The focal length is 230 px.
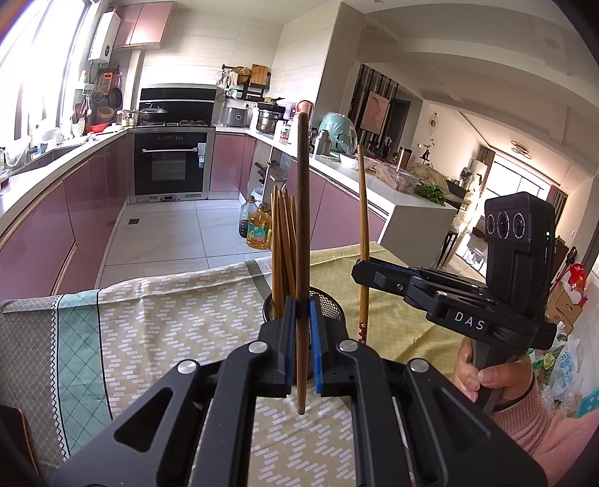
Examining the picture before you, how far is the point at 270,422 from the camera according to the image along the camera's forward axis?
0.199m

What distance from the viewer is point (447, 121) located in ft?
13.211

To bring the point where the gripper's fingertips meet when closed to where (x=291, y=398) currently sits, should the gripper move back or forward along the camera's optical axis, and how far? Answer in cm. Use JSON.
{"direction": "forward", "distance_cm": 10.1}

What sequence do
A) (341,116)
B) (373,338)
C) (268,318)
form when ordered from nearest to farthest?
1. (268,318)
2. (373,338)
3. (341,116)

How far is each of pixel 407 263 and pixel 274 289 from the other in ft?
3.089

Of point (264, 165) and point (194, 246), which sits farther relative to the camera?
point (264, 165)

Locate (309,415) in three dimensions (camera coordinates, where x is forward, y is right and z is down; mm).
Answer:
(216, 10, 202)

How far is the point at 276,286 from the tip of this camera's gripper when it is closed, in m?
0.119

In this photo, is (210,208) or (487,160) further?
(487,160)

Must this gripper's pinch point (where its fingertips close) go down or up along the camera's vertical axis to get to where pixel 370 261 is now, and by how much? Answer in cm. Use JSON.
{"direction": "up", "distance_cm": 2.0}

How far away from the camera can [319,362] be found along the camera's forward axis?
0.073 m

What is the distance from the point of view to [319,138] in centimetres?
135.0

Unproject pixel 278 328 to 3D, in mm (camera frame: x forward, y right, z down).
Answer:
(93, -9, 37)

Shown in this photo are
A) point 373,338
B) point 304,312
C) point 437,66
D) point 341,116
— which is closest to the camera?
point 304,312

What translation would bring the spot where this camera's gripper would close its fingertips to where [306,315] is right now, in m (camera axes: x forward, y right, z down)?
(-0.014, 0.003, 0.003)

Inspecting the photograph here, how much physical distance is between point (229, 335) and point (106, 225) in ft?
5.376

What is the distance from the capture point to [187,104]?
1.953m

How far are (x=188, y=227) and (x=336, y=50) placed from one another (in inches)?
77.28

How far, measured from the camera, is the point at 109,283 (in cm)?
106.0

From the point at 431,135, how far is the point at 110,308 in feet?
18.080

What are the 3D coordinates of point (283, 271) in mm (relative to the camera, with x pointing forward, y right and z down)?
(252, -19, 31)

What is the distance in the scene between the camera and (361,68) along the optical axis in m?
2.794

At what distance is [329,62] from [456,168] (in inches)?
218.06

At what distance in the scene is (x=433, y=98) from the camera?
3415 millimetres

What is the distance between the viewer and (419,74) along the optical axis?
8.643 ft

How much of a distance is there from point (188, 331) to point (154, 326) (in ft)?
0.170

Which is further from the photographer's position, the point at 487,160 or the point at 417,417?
the point at 487,160
